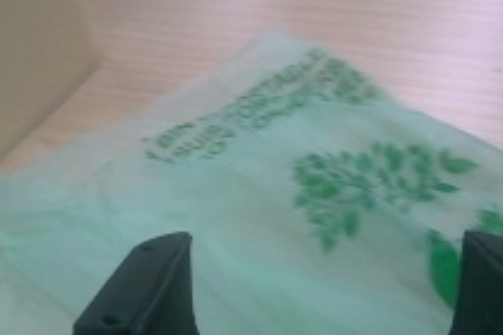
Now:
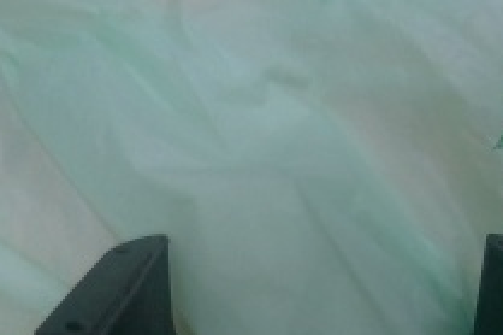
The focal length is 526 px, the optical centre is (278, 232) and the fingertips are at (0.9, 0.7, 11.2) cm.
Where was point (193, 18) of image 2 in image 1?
[116, 196]
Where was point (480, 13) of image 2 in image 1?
[281, 151]
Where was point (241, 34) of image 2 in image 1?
[146, 198]
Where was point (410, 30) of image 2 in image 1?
[241, 172]
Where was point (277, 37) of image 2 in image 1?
[166, 194]
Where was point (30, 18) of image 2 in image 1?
[20, 223]
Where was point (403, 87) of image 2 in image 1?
[243, 203]
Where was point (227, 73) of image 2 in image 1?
[140, 221]
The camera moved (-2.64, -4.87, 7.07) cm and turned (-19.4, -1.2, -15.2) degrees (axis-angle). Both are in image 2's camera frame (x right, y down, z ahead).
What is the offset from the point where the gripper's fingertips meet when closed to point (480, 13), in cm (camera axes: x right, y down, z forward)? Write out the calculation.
Same point in image 1: (281, 151)
Lens distortion: small
Without the rotation = (281, 151) rotated by (19.4, 1.2, 15.2) degrees = (342, -41)
Shift in x = 342 - 480 = -138 px
Pixels from centre = 342 - 278 = 64 px
Depth = (focal length * move right - pixels from centre * move ahead) / shift = (526 * (-2.64) - 64 * 7.07) / (-138) = (-1388.64 - 452.48) / (-138) = -1841.12 / (-138) = 13.3 cm
Right of the camera = (x - centre x) * depth / focal length = (480 - 278) * 13.3 / 526 = 5.1 cm
Down from the camera = (y - centre y) * depth / focal length = (13 - 232) * 13.3 / 526 = -5.5 cm
Offset = (right, down, depth) - fingertips = (5.1, -5.5, 13.3) - (0.9, 0.7, 11.2) = (4.2, -6.2, 2.1) cm
Would the fingertips close on that exact spot? no
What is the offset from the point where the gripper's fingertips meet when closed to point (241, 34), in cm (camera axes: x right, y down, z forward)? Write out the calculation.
Same point in image 1: (146, 198)
Lens distortion: small
Without the rotation = (146, 198) rotated by (19.4, 1.2, 15.2) degrees = (185, -26)
Shift in y = -26 - 34 = -60 px
Pixels from centre = -26 - 232 = -258 px
Depth = (focal length * move down - pixels from centre * move ahead) / shift = (526 * (-4.87) - (-258) * 7.07) / (-60) = (-2561.62 - (-1824.06)) / (-60) = -737.56 / (-60) = 12.3 cm
Right of the camera = (x - centre x) * depth / focal length = (241 - 278) * 12.3 / 526 = -0.9 cm
Down from the camera = (y - centre y) * depth / focal length = (34 - 232) * 12.3 / 526 = -4.6 cm
Offset = (right, down, depth) - fingertips = (-0.9, -4.6, 12.3) - (0.9, 0.7, 11.2) = (-1.8, -5.3, 1.1) cm
Would the fingertips close on that exact spot? no
